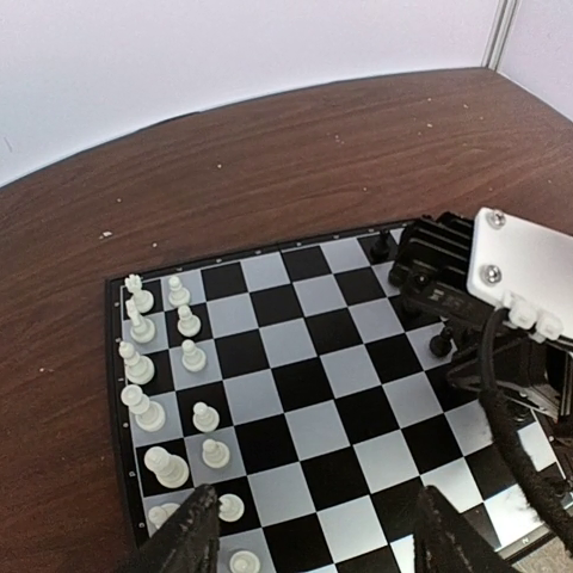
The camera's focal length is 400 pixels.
- How far away does the black pawn located at <381, 250> sit from the point where this was shot?
[1] 1.066 metres [2] 0.314 metres [3] 0.578 metres
- [2]
- Is the board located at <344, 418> beyond where the jaws end up after a 0.072 metres advance along their pointing direction?
[1] Yes [2] No
- [1]
- Determine if the black pawn located at <381, 250> is positioned left of the end effector.
[1] No [2] Yes
- [1]
